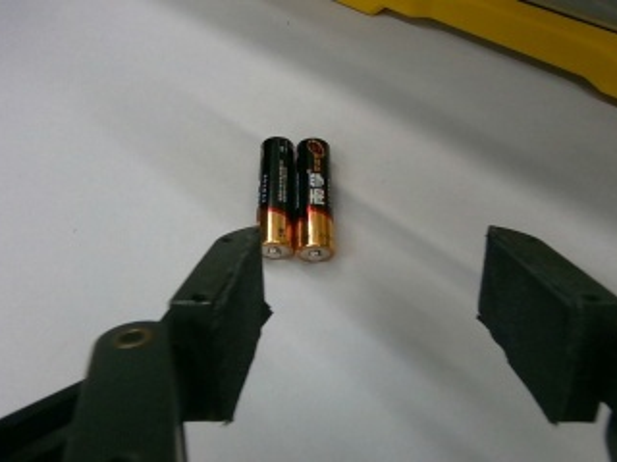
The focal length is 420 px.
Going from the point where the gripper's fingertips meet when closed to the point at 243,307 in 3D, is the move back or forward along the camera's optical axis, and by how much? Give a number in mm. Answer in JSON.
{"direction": "back", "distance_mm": 30}

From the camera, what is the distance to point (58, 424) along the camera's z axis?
6.4 cm

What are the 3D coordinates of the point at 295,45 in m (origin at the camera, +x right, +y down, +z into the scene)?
(-0.006, -0.095, 0.214)

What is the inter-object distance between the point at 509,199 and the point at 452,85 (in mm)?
64

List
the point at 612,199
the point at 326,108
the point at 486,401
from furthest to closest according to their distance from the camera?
the point at 326,108, the point at 612,199, the point at 486,401

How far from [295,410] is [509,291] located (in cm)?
7.8

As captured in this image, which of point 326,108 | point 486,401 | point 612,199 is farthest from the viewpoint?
point 326,108

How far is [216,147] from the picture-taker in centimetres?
18.8

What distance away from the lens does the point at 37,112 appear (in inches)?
8.57

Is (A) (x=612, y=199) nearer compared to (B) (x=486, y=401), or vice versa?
(B) (x=486, y=401)

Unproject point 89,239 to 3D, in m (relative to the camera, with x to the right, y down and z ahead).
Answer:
(-0.088, 0.004, 0.174)

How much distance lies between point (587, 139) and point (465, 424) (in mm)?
122

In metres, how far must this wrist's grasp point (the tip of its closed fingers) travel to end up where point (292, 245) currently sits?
0.046

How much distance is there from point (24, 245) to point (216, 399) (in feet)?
0.485

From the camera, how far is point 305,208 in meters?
0.154

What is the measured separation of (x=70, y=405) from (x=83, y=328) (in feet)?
0.334

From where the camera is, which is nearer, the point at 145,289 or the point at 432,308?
the point at 432,308

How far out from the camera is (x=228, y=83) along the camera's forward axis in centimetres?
20.8

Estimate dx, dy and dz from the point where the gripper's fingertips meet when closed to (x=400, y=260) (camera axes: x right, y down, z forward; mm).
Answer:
(17, 4, 38)

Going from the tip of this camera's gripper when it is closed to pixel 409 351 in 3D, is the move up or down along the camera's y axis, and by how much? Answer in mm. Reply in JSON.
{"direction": "down", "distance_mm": 32}

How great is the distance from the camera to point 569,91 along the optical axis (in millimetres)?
174

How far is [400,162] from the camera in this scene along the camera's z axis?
17.0 centimetres

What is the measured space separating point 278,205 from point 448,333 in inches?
2.92

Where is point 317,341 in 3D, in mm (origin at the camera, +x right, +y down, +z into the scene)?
(3, 37, 140)

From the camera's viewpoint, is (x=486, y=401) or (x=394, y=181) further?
(x=394, y=181)

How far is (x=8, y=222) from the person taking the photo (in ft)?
0.607

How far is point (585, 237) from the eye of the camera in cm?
14.2
